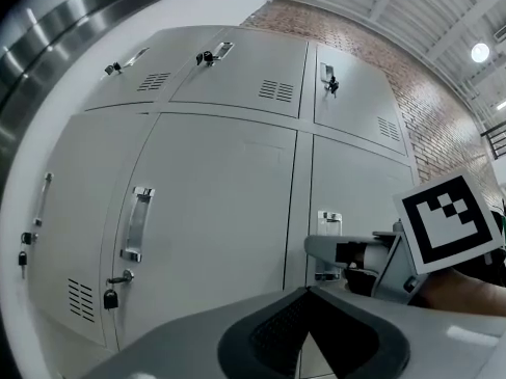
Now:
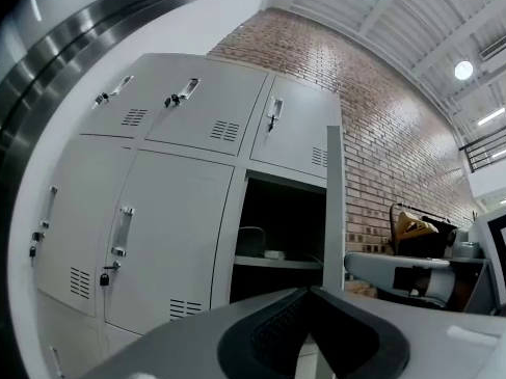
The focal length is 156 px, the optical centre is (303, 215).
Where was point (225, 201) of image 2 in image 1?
[292, 174]
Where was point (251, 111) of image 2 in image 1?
[303, 73]
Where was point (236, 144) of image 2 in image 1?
[294, 106]
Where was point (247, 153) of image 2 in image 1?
[310, 116]
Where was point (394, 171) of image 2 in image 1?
[428, 157]
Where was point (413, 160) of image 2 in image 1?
[442, 145]
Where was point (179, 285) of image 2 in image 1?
[230, 301]
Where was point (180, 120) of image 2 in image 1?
[215, 81]
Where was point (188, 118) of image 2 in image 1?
[226, 78]
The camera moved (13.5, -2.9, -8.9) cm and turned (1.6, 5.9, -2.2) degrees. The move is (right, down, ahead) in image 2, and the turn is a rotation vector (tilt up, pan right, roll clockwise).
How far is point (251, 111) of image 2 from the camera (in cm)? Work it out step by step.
In image 1: (303, 73)
Lens distortion: too large to triangulate
Estimated depth ≈ 41.0 cm
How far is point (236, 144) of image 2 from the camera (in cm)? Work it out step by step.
In image 1: (294, 106)
Lens distortion: too large to triangulate
Estimated depth ≈ 36.9 cm
